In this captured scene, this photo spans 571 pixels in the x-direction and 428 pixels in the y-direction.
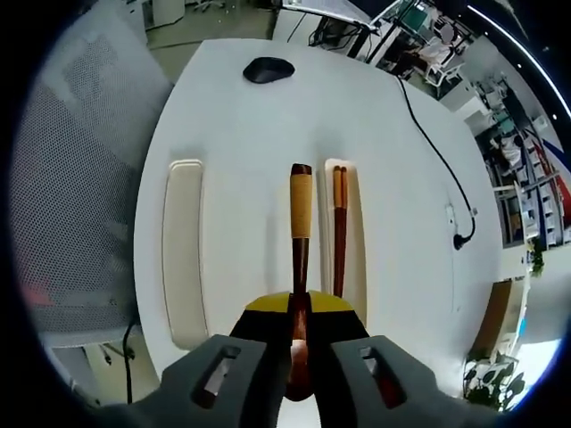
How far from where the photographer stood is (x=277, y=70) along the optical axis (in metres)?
0.280

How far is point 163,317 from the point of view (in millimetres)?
163

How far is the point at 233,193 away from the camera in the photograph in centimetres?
22.9

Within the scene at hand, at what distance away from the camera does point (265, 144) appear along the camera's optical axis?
258 mm

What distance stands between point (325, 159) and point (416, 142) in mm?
272

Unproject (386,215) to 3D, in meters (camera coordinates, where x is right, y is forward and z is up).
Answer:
(0.148, 0.279, -0.012)

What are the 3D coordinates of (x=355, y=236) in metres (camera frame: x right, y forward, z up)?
(0.080, 0.236, -0.038)

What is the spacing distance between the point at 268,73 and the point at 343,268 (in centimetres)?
34.1

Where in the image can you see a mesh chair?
(76,178)

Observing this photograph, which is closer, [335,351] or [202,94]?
[335,351]

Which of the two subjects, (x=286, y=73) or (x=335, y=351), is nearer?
(x=335, y=351)

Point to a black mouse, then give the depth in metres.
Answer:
(268, 68), 0.271 metres

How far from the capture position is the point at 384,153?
1.038 feet

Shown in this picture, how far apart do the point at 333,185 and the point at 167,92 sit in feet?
1.215

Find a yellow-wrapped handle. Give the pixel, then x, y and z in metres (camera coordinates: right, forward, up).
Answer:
(302, 207), at (0.005, 0.128, 0.001)

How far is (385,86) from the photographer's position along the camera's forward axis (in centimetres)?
40.6

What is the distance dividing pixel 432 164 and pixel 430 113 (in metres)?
0.261

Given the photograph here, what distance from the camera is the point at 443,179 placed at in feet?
1.183

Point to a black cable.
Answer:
[437, 151]

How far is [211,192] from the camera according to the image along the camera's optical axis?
0.727ft

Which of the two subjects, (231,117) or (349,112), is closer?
(231,117)
